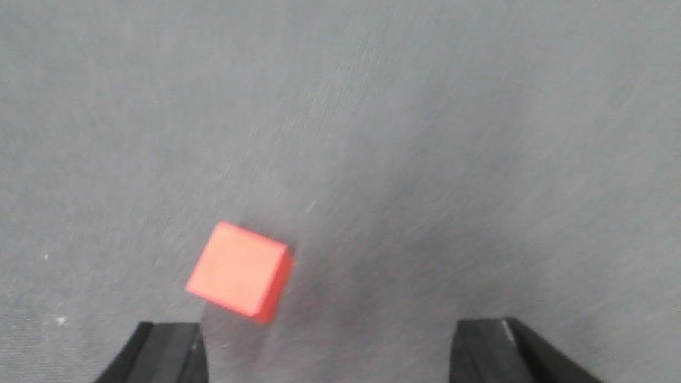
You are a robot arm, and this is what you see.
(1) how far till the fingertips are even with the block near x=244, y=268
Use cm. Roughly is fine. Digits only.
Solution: 13
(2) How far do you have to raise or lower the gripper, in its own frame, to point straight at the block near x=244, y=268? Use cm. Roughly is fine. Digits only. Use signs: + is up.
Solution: -5
